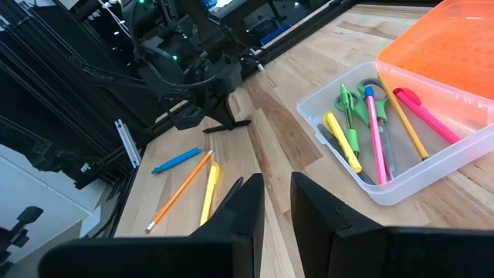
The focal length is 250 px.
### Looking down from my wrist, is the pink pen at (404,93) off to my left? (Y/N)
N

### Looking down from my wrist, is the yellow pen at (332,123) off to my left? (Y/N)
N

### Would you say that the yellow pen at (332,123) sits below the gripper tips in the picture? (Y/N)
N

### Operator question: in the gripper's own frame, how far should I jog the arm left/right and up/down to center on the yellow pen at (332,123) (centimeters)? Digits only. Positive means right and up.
9.9, -4.3

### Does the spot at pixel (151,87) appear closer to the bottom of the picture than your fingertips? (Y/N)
N

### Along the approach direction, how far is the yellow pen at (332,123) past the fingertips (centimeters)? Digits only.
22.9

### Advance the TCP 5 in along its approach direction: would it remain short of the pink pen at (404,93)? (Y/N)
Y

